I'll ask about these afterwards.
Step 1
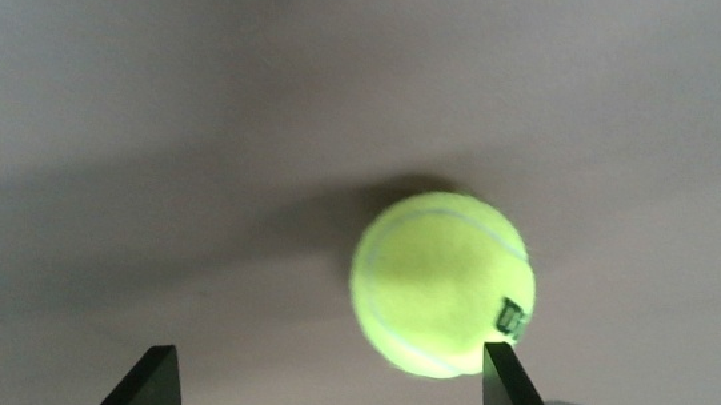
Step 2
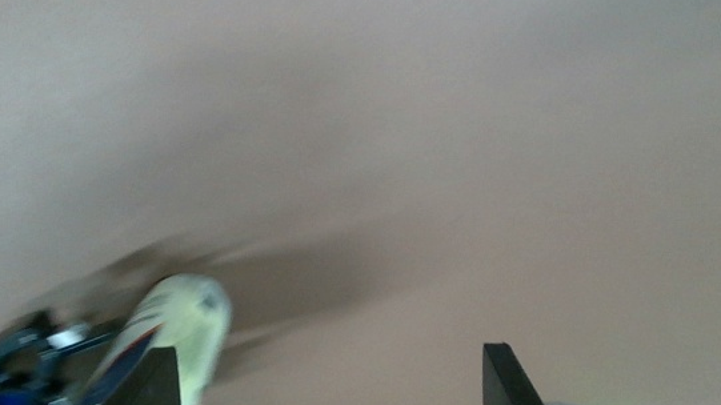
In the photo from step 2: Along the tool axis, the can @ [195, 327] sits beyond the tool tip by 22 cm.
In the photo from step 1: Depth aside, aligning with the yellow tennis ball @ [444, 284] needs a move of 4 cm to the right and 2 cm up.
